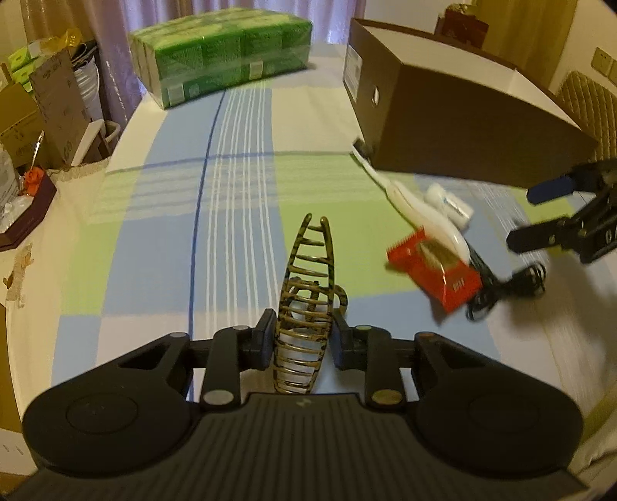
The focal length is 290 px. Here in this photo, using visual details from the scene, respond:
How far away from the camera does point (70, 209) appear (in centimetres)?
57.2

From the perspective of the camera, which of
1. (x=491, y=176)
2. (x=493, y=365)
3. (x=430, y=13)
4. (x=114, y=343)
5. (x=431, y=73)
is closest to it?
(x=493, y=365)

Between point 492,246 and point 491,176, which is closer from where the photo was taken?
point 492,246

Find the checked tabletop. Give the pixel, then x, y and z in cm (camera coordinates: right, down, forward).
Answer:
(154, 251), at (-12.0, 0.4, 21.1)

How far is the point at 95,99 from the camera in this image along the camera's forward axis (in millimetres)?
975

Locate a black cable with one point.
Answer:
(509, 289)

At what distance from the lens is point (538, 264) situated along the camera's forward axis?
0.643 feet

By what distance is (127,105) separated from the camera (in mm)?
1228

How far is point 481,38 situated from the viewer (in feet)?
1.318

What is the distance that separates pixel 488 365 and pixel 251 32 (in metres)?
0.450

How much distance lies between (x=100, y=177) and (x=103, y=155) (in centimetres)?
60.1

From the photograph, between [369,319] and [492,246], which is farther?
[492,246]

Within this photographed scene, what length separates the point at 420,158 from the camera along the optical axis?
27.2 centimetres

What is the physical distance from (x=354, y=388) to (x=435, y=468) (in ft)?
0.434

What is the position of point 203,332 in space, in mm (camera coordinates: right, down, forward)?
(-66, 57, 176)

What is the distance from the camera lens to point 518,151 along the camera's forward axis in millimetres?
250

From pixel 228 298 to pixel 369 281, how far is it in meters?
0.102

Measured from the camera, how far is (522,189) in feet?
0.979

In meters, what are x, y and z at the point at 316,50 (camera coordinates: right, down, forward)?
(0.028, -0.424, 0.520)
